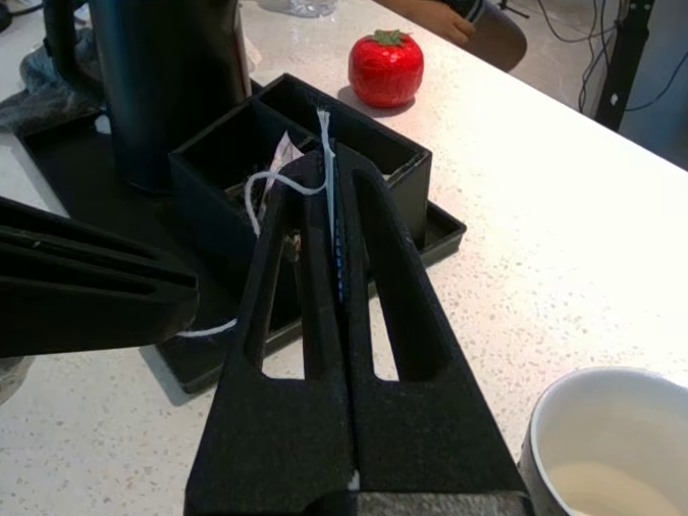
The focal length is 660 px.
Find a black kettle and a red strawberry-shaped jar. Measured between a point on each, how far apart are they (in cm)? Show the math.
Black kettle: pixel (163, 51), depth ≈ 49.3 cm
Red strawberry-shaped jar: pixel (385, 68), depth ≈ 63.4 cm
Gap across the image ≈ 19.0 cm
Depth gap = 63.4 - 49.3 = 14.1 cm
Straight-line distance = sqrt(gap across the image^2 + depth gap^2) = sqrt(19.0^2 + 14.1^2) = 23.7 cm
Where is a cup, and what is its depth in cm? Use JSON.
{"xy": [652, 460], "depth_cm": 29.7}
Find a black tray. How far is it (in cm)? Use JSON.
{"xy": [76, 174], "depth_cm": 60.5}
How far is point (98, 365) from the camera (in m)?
0.43
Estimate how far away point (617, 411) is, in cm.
29.7
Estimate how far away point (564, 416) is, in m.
0.29
